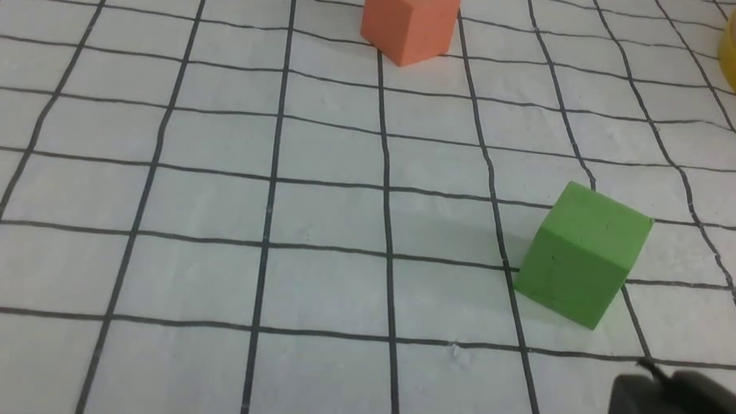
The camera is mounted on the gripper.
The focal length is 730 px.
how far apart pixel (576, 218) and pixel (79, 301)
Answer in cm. 17.9 centimetres.
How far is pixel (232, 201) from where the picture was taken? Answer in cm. 29.8 centimetres.
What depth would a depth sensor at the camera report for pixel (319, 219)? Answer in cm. 29.9 centimetres.
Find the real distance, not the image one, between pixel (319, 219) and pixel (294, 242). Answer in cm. 1.8 centimetres.
